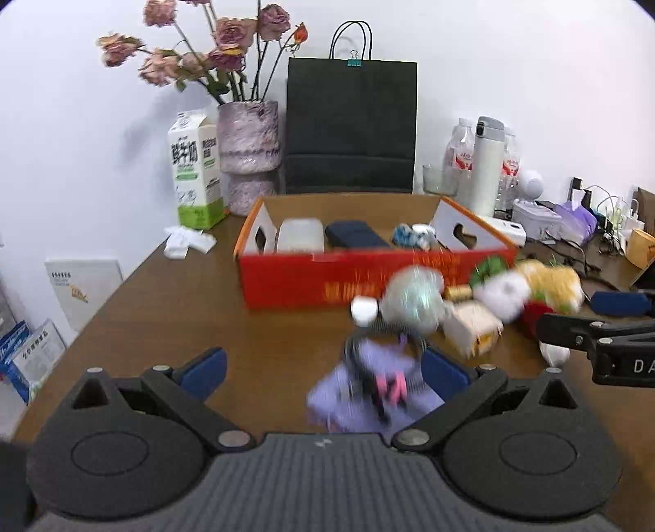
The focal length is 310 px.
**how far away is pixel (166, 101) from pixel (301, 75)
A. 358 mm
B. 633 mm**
A

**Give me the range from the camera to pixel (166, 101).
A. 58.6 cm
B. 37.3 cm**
A

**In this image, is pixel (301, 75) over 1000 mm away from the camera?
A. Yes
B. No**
B

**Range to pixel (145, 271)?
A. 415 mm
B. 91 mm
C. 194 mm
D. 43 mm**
A

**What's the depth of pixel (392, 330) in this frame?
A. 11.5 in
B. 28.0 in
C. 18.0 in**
A

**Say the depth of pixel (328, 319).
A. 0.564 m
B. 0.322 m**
B

